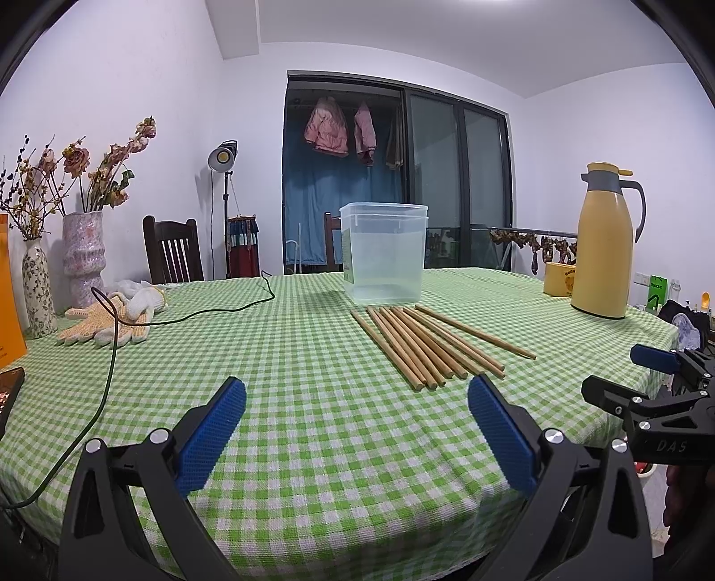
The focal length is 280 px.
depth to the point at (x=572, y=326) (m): 0.335
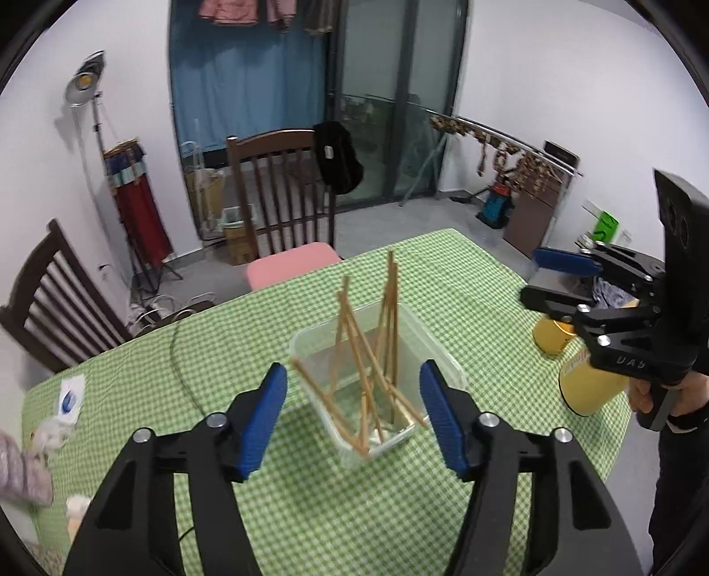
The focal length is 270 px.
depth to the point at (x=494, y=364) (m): 0.474
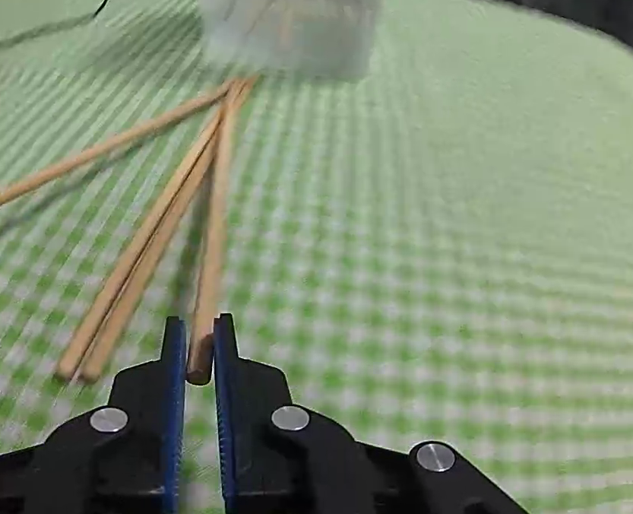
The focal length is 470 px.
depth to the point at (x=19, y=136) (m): 0.238
